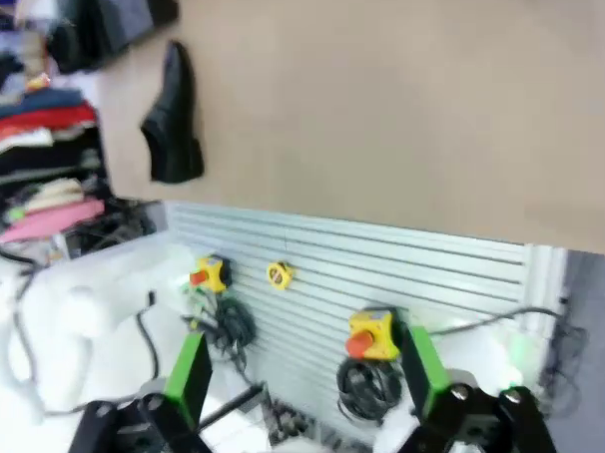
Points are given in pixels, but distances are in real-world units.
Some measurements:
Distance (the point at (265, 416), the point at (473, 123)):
102.8 centimeters
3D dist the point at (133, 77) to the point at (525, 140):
82.3 centimeters
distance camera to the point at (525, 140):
30.3 centimeters
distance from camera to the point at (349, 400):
72.1 centimeters
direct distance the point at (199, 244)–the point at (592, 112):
95.6 centimeters
